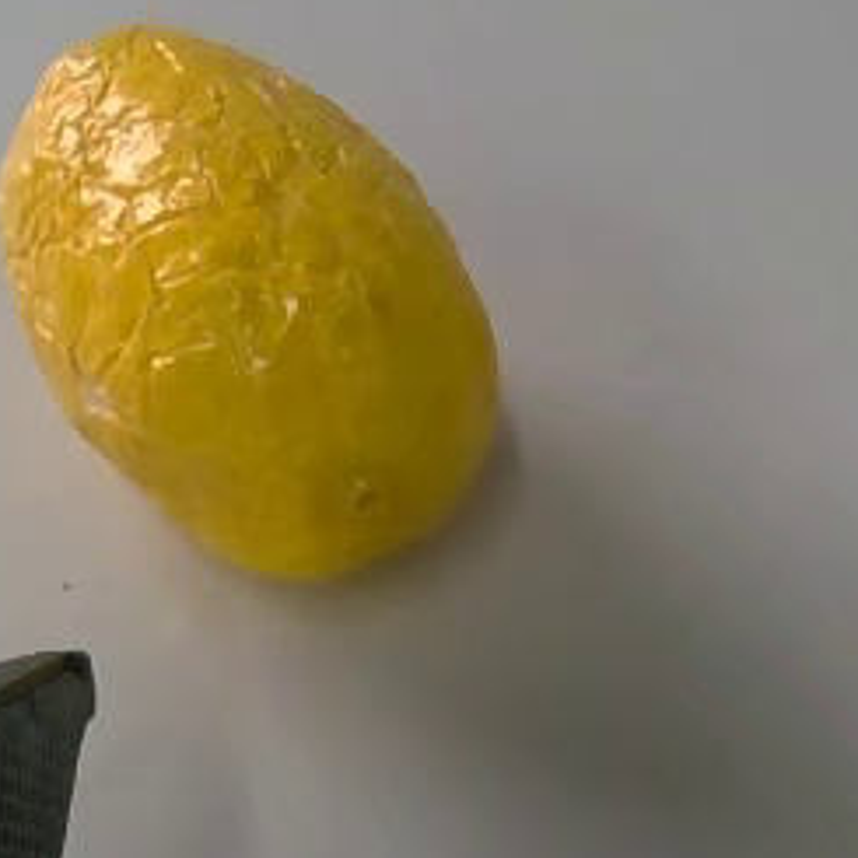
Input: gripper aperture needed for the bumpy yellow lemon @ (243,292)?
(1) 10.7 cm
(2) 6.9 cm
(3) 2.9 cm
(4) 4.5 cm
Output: 4
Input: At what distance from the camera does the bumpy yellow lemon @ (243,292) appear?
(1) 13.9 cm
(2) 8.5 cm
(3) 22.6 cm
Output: 1
